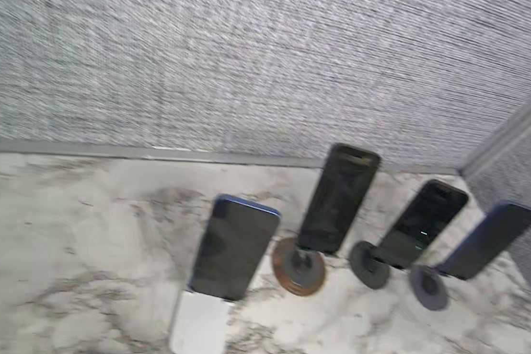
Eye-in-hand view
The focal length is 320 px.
If someone at the camera is told to take the leftmost of the two, which do they pick, the tall phone at pixel (350, 169) or the blue phone at pixel (510, 218)?

the tall phone

If you covered the half of the photo that doesn't show the phone stand at pixel (373, 271), which half would stay visible, left or right?

right

